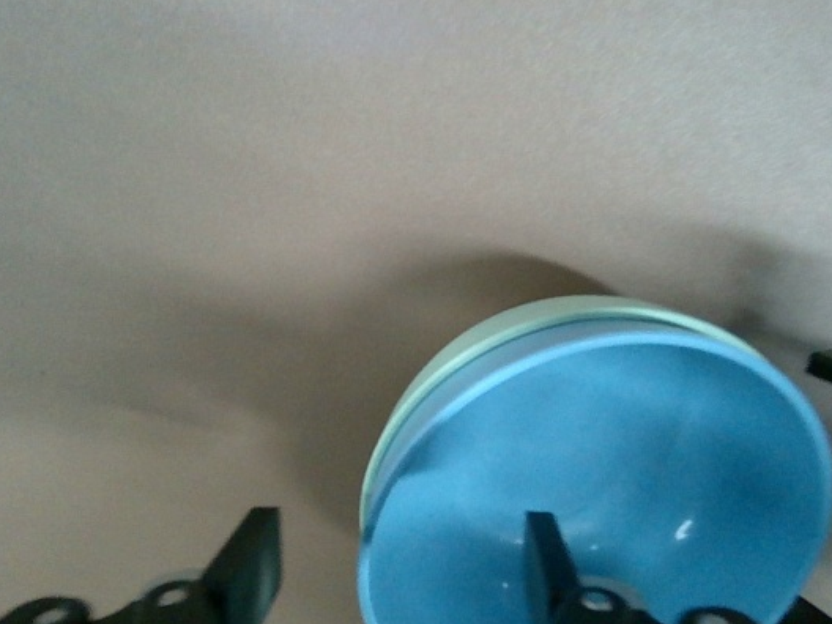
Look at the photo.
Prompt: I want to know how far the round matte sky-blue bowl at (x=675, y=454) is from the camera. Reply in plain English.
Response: The round matte sky-blue bowl appears at a camera distance of 20.7 centimeters.

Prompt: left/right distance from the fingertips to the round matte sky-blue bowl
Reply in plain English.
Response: The arm's lateral step to align the jaws with the round matte sky-blue bowl is 9.0 centimeters to the right.

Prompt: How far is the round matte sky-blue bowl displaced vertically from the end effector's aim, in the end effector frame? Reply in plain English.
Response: The up/down move of the end effector in its own frame that lines it up with the round matte sky-blue bowl is 1.5 centimeters up.

